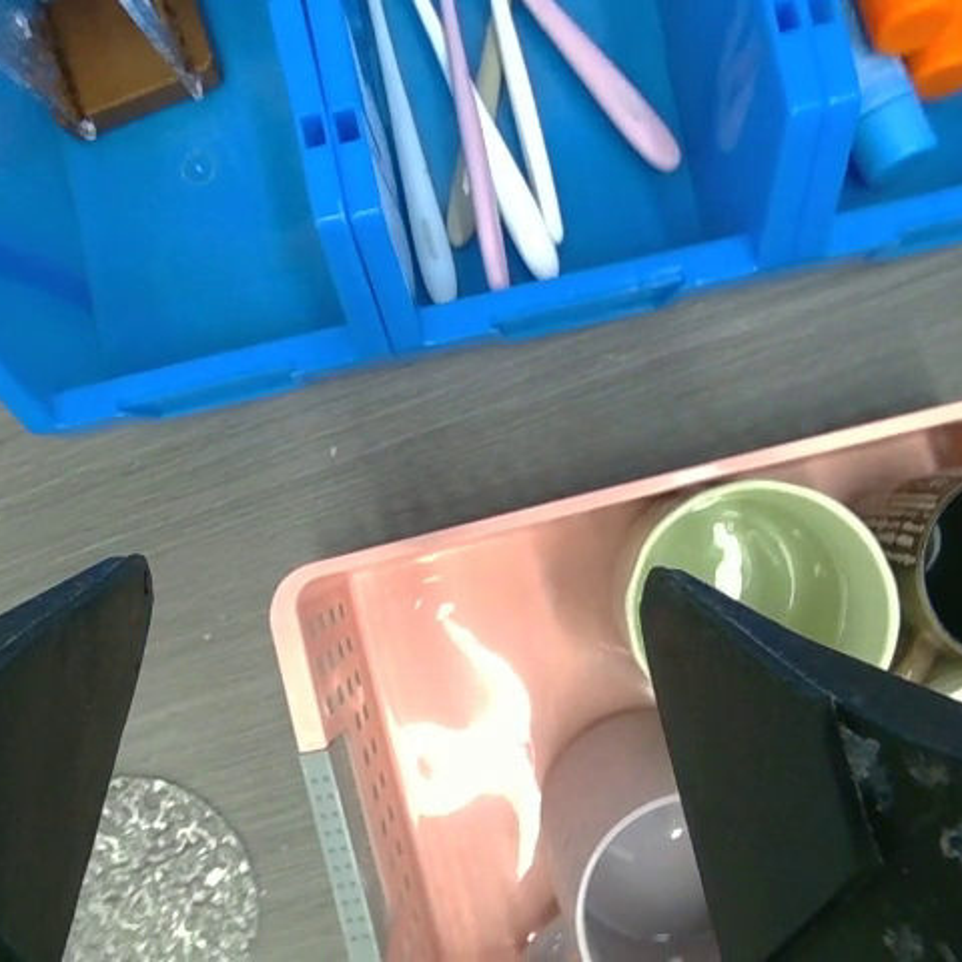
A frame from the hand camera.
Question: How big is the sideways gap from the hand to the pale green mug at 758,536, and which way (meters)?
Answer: right by 0.15 m

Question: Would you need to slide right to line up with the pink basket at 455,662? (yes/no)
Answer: yes

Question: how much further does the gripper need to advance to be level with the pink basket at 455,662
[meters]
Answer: ~0.10 m

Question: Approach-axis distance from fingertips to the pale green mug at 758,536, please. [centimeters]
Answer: ~13 cm

